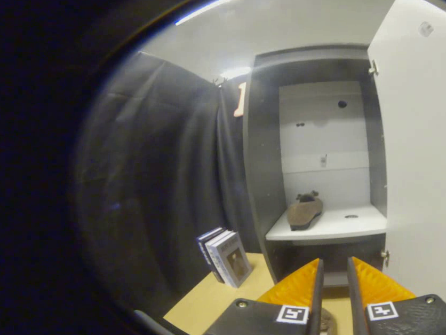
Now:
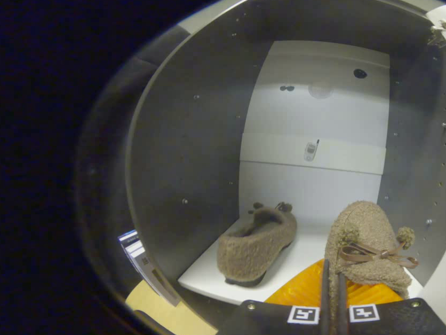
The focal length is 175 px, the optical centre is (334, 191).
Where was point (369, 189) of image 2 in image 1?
[363, 177]
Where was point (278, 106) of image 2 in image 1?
[297, 137]
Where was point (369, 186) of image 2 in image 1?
[362, 175]
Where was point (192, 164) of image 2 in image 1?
[266, 177]
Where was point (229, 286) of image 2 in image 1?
[293, 232]
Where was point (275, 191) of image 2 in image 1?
[306, 187]
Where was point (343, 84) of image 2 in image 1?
[333, 114]
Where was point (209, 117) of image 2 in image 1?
[267, 154]
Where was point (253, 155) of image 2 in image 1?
[289, 169]
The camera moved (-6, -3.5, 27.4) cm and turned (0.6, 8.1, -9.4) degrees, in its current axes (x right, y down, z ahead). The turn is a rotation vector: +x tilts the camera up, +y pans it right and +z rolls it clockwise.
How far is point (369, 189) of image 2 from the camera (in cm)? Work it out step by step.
In image 1: (363, 177)
Lens distortion: small
Corrected for the turn = (363, 177) rotated by (-0.6, -8.1, 9.4) degrees = (340, 182)
Parallax in x = 340 - 369 = -29 px
Pixels from centre = 340 - 334 = 6 px
Depth = (focal length * move right - pixels from centre * move ahead) / parallax = (175 * (-6) - 6 * 27.4) / (-29) = (-1050 - 164.4) / (-29) = -1214.4 / (-29) = 41.9 cm
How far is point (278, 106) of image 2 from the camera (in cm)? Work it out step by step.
In image 1: (297, 137)
Lens distortion: too large to triangulate
Depth ≈ 34.8 cm
